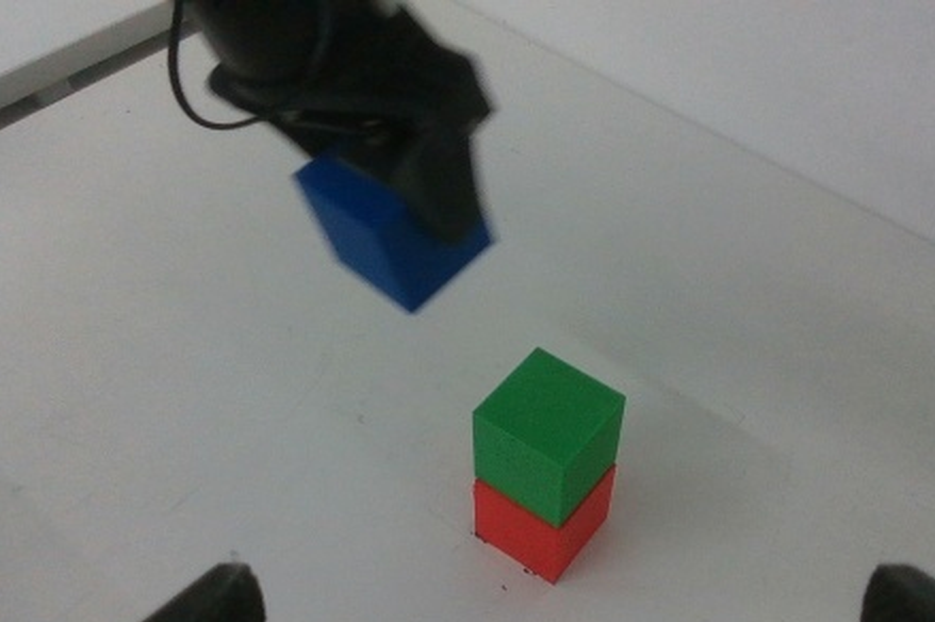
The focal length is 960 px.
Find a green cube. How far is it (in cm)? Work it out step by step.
Pixel: (548, 418)
Endpoints: (505, 495), (584, 374)
Size in the image = √((584 - 505)² + (495 - 374)²) = 145 px
Physical size ≈ 6.7 cm
Depth = focal length · physical size / size in the image = 960 · 6.7 / 145 = 44.4 cm
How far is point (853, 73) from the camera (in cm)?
60.1
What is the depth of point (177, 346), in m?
0.57
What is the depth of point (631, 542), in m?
0.50
